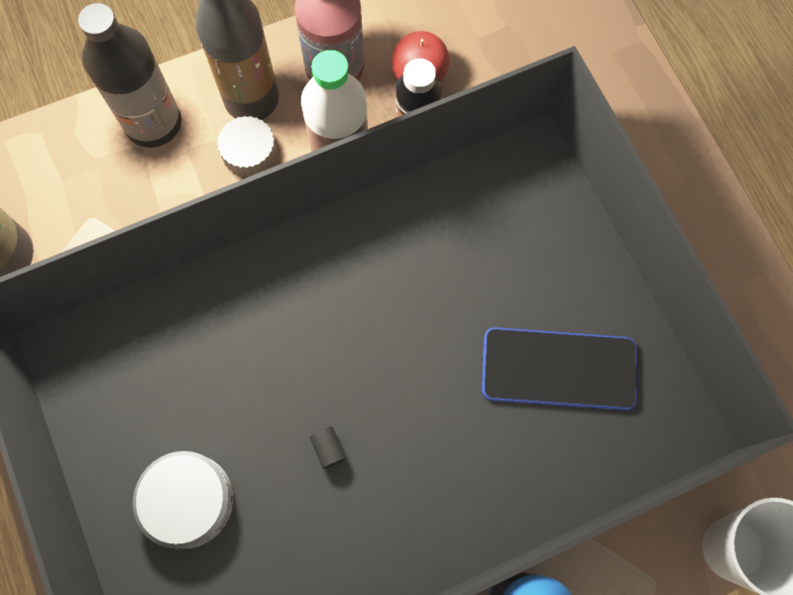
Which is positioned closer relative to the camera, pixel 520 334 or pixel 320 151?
pixel 320 151

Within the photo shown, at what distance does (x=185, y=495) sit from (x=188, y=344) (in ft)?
0.50

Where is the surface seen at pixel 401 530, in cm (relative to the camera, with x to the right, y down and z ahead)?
(0.5, 21.5, 78.8)

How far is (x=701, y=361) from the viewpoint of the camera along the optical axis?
0.81 metres

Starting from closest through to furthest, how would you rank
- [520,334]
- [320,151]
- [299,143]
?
[320,151], [520,334], [299,143]

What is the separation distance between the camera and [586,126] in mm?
840

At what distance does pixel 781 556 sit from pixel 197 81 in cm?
74.2

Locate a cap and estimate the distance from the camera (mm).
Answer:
(247, 146), 872 mm

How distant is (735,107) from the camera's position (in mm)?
1847

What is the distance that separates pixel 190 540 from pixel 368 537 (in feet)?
0.52

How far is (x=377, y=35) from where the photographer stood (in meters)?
0.94

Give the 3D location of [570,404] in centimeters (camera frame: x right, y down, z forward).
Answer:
(16.6, 10.2, 81.5)

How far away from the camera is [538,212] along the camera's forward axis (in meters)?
0.88

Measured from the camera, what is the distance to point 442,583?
2.543 feet

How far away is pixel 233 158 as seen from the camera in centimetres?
86.8

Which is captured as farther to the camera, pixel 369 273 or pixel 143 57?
pixel 369 273

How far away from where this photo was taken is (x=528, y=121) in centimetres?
90.8

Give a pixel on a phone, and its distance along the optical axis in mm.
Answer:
(560, 369), 824 mm

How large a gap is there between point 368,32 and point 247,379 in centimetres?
40.6
